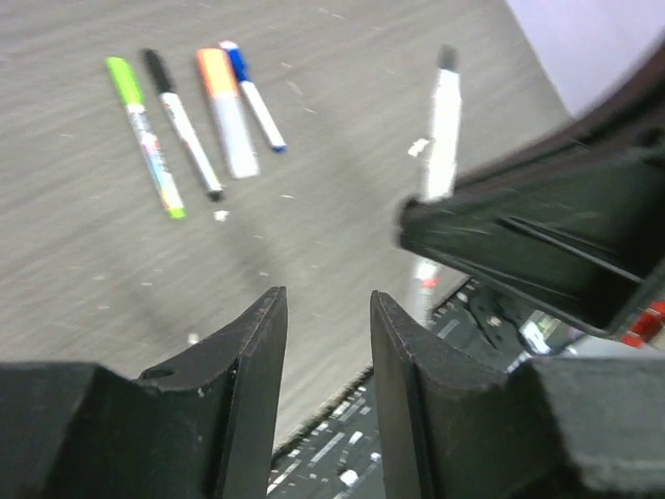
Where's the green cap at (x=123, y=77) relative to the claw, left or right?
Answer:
left
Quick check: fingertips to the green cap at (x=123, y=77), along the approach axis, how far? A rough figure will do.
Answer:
24 cm
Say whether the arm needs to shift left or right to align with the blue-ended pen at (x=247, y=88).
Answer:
left
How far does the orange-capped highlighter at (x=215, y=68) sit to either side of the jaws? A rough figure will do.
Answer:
10 cm left
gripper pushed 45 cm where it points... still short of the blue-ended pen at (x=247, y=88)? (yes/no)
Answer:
no
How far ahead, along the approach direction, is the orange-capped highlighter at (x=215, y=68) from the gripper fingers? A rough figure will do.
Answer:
27 cm
